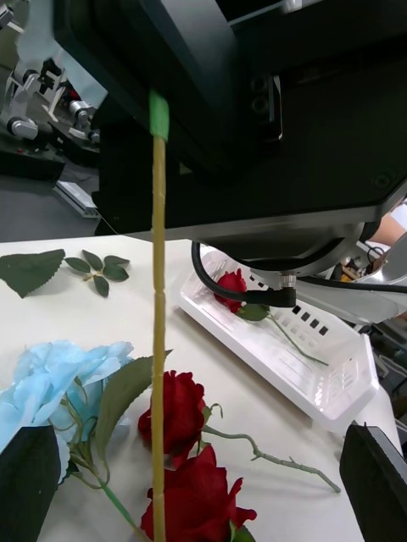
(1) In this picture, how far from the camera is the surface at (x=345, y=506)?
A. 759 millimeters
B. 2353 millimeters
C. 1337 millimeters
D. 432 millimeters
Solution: D.
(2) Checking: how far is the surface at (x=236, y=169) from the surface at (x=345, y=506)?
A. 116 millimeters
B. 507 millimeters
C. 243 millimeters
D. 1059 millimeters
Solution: B.
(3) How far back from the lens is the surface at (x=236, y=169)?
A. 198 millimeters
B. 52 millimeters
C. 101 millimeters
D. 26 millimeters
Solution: C.
